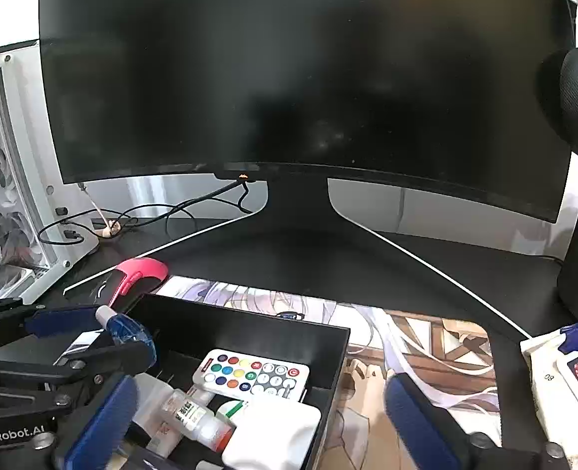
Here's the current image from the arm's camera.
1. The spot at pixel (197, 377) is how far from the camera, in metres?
It's about 0.205 m away.
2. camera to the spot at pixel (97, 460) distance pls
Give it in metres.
0.057 m.
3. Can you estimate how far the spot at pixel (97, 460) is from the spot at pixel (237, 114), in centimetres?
About 26.9 cm apart.
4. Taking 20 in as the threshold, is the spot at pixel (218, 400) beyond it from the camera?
No.
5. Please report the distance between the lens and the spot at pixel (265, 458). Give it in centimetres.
Roughly 13.4 cm from the viewpoint.
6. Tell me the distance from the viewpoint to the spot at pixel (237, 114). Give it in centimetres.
Estimated at 26.2 cm.
